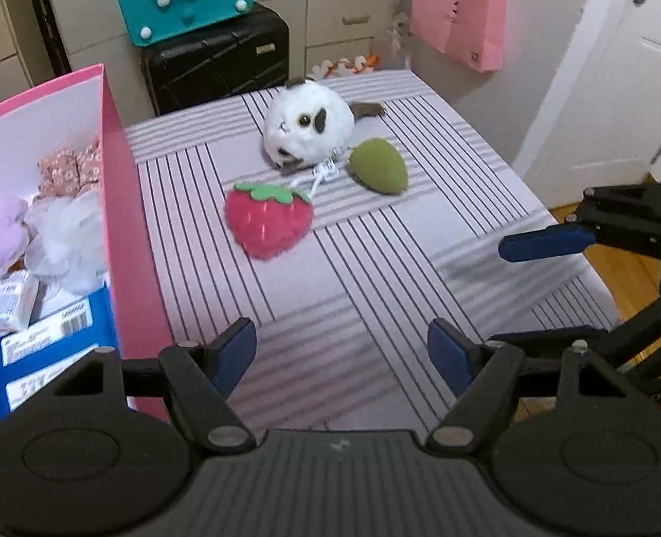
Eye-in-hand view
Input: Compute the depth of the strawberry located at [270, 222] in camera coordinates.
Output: 263 millimeters
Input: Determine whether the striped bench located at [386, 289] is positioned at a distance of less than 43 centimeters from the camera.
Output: yes
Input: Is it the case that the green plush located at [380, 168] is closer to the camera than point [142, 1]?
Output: yes
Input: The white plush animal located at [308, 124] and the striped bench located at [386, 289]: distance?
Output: 141 millimeters
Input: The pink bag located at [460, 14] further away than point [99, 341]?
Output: yes
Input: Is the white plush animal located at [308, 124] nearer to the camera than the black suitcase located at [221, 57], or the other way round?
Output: the white plush animal
